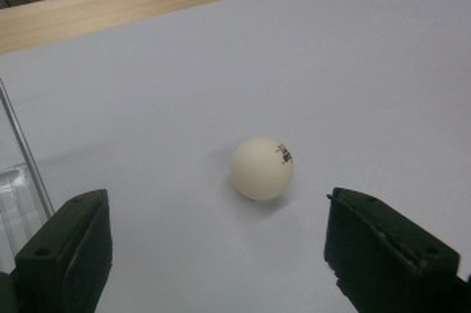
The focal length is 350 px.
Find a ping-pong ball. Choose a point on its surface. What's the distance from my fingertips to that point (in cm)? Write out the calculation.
Where the fingertips would meet: pixel (214, 214), depth ≈ 11.4 cm
Ping-pong ball: pixel (261, 170), depth ≈ 20.5 cm
Forward = object depth - fingertip depth = 20.5 - 11.4 = 9.1 cm
Right of the fingertips ≈ 3.5 cm
Down from the fingertips ≈ -1.9 cm
Total distance = √(forward² + right² + down²) = √(9.1² + 3.5² + (-1.9)²) = 9.9 cm
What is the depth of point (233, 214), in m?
0.226
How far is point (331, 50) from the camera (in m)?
0.329
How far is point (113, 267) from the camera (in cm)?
20.1
